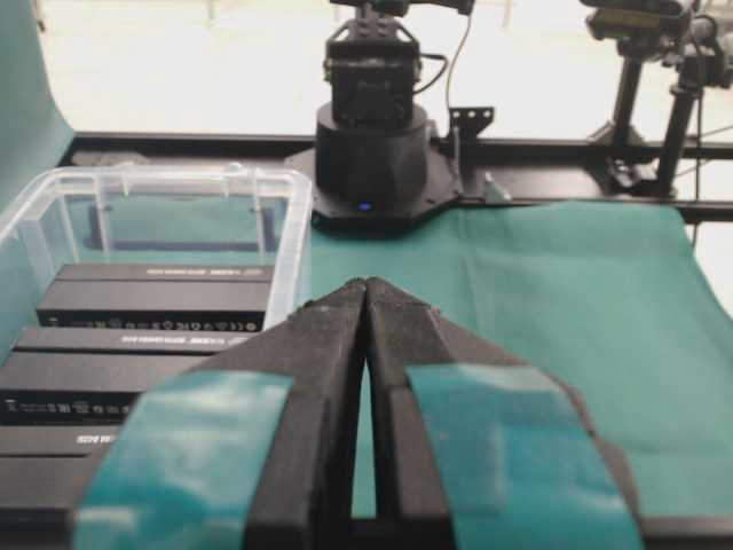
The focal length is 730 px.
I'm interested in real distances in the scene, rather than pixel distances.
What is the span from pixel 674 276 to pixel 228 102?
6.830ft

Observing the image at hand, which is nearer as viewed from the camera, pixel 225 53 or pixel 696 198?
pixel 696 198

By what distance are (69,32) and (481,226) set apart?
3.03m

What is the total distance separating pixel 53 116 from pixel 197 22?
2.76 meters

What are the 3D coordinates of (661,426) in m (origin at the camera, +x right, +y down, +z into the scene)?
(0.040, 0.021, 0.095)

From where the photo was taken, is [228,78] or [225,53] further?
[225,53]

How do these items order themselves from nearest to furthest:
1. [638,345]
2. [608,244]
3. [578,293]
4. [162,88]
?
1. [638,345]
2. [578,293]
3. [608,244]
4. [162,88]

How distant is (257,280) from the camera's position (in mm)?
473

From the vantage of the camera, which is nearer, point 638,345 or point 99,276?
point 638,345

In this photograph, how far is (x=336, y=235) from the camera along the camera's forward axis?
72.8 cm

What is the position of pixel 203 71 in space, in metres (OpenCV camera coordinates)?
(-0.584, -0.766, 2.820)

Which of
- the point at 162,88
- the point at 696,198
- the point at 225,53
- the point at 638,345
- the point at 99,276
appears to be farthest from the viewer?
the point at 225,53

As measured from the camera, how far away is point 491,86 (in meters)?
2.63

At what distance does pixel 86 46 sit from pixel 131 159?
2.51 meters

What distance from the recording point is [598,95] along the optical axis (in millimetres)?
2575

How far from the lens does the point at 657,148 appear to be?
0.89 meters

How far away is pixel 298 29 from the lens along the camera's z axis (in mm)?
3347

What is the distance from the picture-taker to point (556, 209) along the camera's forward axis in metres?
0.76

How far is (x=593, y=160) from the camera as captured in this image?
88.4cm

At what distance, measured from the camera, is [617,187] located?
827 mm

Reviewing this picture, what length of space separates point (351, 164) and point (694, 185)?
1.324 feet

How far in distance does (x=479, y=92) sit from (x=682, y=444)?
8.543 feet

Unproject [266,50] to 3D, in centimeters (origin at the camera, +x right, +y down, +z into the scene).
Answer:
(-36.9, -91.7, 305.7)
